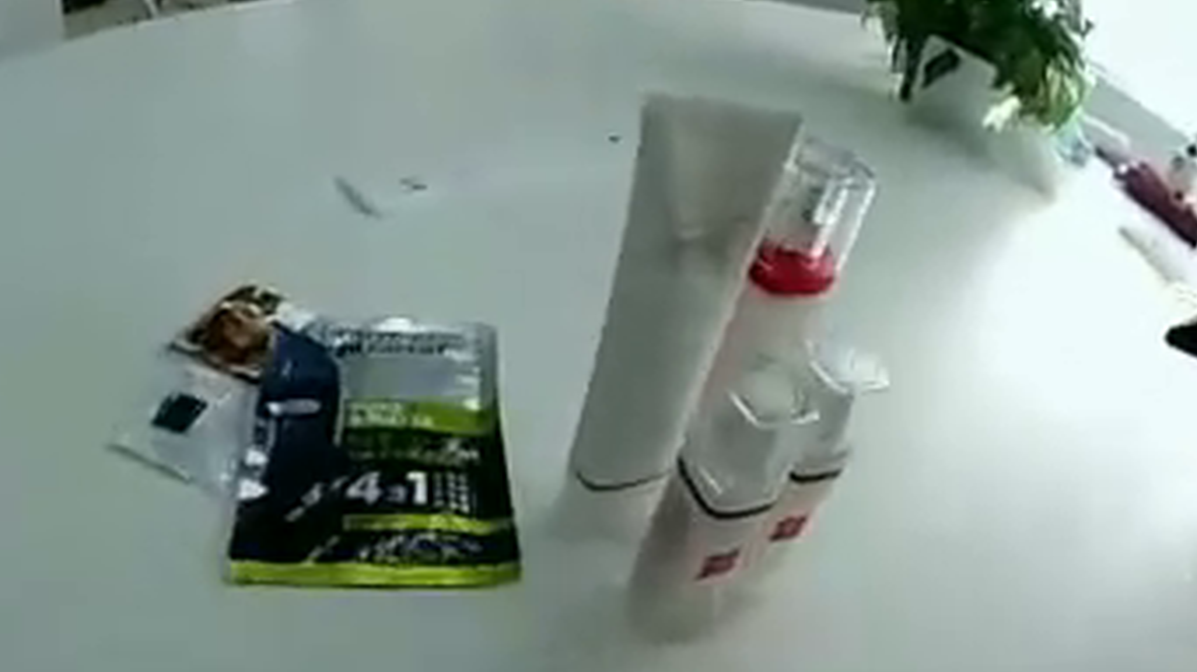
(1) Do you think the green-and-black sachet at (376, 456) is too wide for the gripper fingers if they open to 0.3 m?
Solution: no
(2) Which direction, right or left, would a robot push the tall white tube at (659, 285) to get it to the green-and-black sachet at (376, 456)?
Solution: left
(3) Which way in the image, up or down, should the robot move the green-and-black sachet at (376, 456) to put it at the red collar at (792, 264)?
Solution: up
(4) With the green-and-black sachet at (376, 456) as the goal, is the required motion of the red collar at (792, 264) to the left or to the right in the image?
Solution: left
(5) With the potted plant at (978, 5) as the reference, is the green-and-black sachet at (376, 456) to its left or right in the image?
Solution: left
